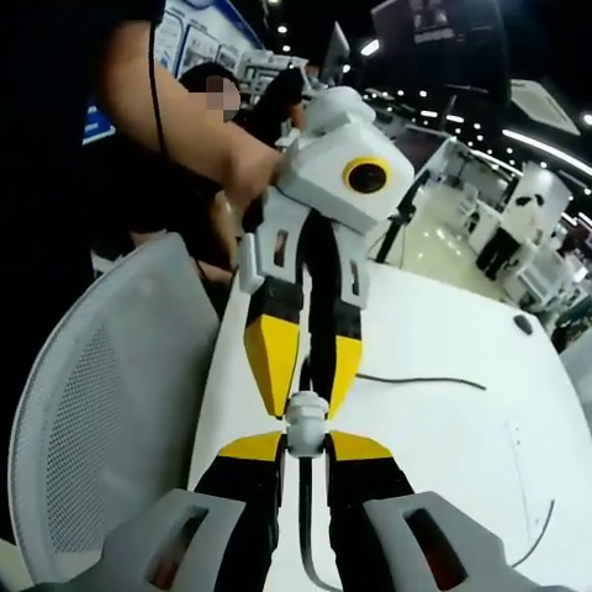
Operator: Before I do anything, I need to know how wide the gland at pixel column 307, row 423 is. Round it.
Robot: 2 centimetres
